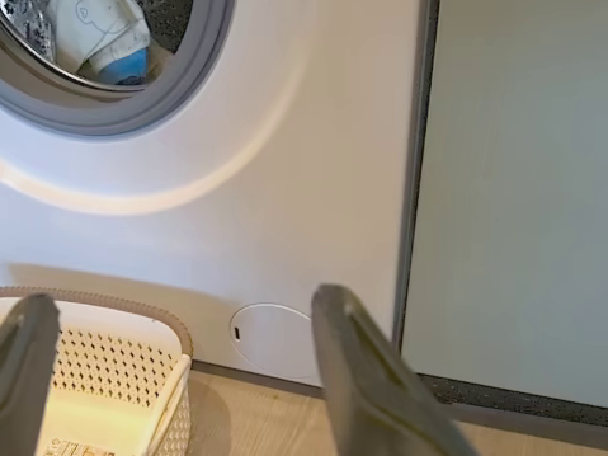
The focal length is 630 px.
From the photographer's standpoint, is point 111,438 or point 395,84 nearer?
point 395,84

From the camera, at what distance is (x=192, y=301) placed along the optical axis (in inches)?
26.13

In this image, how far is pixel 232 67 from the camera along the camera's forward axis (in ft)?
1.67

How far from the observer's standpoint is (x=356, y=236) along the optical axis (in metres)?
0.56

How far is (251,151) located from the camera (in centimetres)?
53.2

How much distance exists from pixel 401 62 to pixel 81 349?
46.5cm

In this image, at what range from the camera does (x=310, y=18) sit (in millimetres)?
462

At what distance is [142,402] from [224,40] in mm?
414

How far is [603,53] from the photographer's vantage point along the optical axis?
0.43 metres

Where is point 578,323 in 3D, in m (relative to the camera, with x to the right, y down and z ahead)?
(0.223, 0.079, 0.561)

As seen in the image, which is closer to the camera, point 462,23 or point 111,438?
point 462,23

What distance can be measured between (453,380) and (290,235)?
0.23m

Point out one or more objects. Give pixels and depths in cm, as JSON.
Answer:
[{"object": "clothes", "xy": [100, 20], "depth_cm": 65.6}]

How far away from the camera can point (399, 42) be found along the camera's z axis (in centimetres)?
44.7

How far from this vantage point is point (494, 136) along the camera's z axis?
478 mm

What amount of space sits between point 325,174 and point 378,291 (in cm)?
13.0

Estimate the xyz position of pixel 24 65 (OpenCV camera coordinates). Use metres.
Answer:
(-0.297, -0.175, 0.624)

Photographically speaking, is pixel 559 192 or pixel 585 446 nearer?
pixel 559 192
